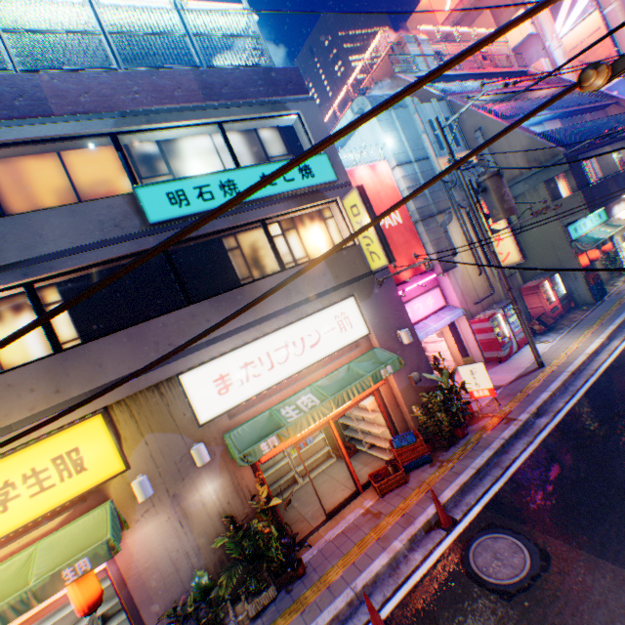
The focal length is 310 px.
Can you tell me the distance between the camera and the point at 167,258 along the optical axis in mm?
7676

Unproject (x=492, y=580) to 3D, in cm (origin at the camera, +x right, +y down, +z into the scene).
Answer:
(320, 476, 555)

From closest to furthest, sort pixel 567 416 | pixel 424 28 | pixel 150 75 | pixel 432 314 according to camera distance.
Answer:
pixel 150 75 < pixel 567 416 < pixel 432 314 < pixel 424 28

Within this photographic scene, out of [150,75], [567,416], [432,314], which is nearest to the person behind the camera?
[150,75]

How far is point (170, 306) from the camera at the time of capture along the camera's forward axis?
8023mm

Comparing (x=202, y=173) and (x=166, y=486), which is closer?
(x=166, y=486)

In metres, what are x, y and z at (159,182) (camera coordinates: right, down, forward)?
(-3.76, -3.21, 7.69)

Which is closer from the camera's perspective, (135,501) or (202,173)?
(135,501)

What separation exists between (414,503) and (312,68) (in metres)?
79.1

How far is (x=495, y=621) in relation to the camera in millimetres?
4961

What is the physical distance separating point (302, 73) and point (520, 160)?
66.2 metres

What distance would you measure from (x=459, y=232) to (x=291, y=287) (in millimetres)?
10275

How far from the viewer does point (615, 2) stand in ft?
82.1

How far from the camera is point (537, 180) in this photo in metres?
15.6

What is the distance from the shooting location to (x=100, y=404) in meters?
6.54

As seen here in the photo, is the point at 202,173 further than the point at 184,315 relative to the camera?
Yes

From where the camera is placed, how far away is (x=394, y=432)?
32.3ft

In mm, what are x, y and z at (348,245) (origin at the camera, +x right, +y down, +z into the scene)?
(1200, -2253, 10523)

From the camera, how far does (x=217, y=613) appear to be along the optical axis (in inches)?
250

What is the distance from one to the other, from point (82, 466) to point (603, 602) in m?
9.22

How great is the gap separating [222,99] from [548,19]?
3721 centimetres

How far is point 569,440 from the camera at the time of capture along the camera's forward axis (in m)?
7.90

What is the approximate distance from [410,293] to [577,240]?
9.53 meters
